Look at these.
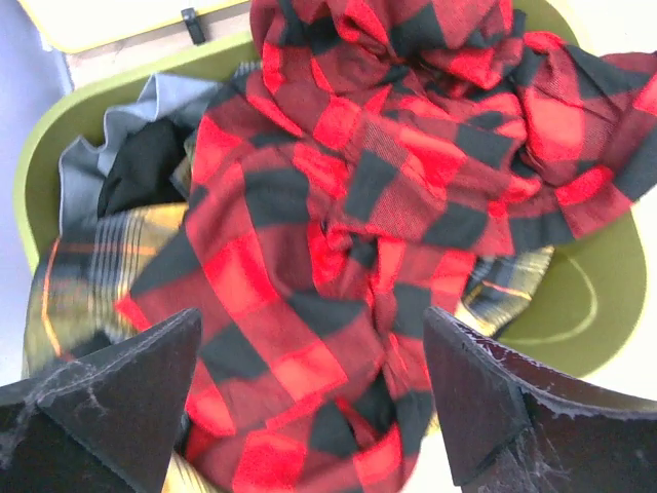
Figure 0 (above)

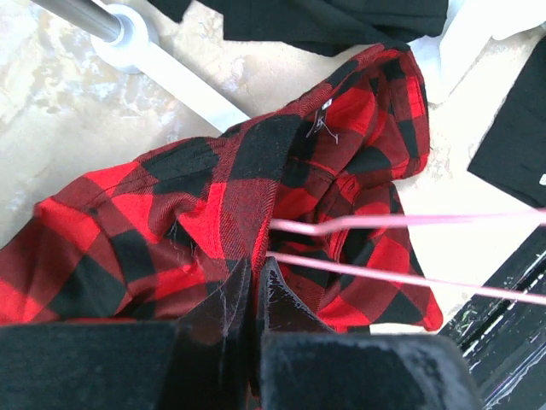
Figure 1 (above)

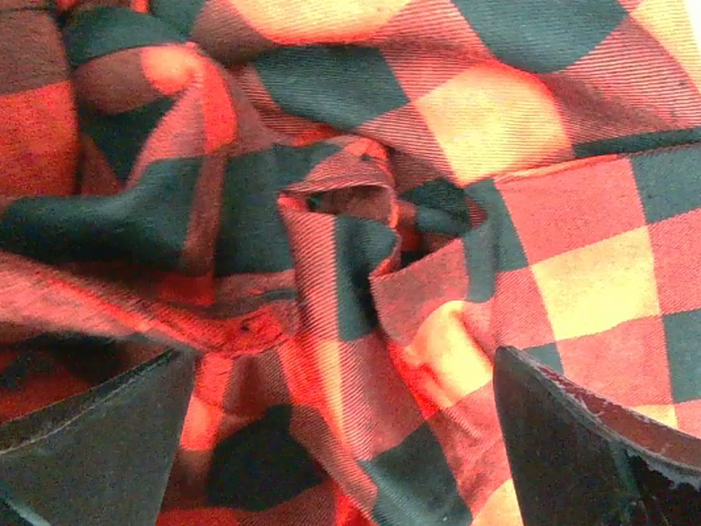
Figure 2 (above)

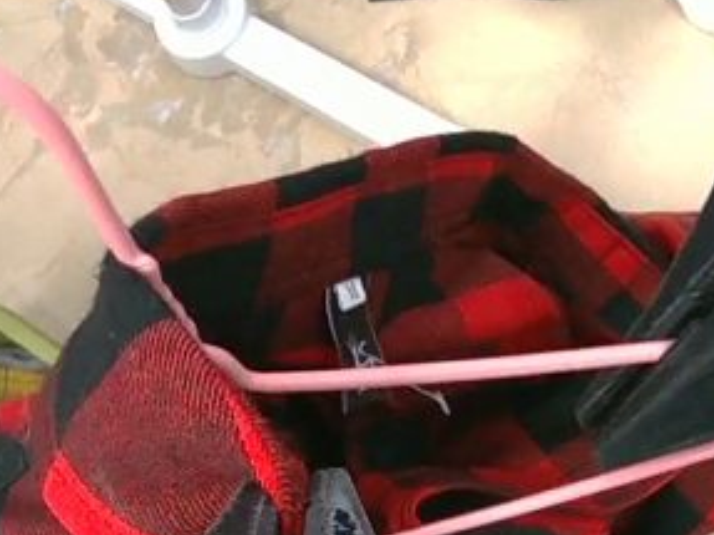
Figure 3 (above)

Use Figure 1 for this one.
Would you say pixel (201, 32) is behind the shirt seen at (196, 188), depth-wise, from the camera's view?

yes

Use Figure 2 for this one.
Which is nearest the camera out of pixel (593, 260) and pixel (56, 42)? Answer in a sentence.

Of the two, pixel (593, 260) and pixel (56, 42), the one nearest the camera is pixel (56, 42).

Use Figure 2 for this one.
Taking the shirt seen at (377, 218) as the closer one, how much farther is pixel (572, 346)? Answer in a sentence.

Subtracting the depth of the shirt seen at (377, 218) from that of pixel (572, 346) gives 3.3 cm.

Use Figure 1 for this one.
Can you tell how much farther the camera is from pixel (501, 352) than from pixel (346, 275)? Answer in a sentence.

Pixel (501, 352) sits deeper in the scene than pixel (346, 275), by 9.8 cm.

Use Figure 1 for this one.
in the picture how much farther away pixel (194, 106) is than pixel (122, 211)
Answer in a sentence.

Depth-wise, pixel (194, 106) exceeds pixel (122, 211) by 10.8 cm.

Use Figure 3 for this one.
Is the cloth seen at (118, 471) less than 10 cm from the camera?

no

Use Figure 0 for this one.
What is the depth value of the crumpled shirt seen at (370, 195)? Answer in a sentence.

The crumpled shirt seen at (370, 195) lies at roughly 23.3 cm from the camera.

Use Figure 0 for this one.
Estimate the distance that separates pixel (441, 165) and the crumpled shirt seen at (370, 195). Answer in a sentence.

A string stretched from pixel (441, 165) to the crumpled shirt seen at (370, 195) would measure 4.5 cm.

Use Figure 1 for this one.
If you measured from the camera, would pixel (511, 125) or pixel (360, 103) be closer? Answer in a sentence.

The nearer to the camera, of pixel (511, 125) and pixel (360, 103), is pixel (360, 103).

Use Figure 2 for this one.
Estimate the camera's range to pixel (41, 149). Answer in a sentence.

The camera is separated from pixel (41, 149) by 12.9 cm.

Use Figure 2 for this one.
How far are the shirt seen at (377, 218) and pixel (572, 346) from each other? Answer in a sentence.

The shirt seen at (377, 218) and pixel (572, 346) are 9.5 cm apart.

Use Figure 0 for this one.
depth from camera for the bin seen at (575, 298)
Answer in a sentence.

Measured from the camera, the bin seen at (575, 298) is 30.6 cm away.

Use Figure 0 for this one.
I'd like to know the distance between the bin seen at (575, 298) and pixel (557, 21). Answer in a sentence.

Taking depth into account, the bin seen at (575, 298) and pixel (557, 21) are 19.6 cm apart.

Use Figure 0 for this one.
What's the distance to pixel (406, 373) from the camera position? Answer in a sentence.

The distance between the camera and pixel (406, 373) comes out to 25.1 cm.

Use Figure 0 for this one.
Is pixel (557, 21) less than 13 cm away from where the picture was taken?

no

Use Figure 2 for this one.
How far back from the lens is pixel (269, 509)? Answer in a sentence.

Pixel (269, 509) has a depth from the camera of 16.4 cm.

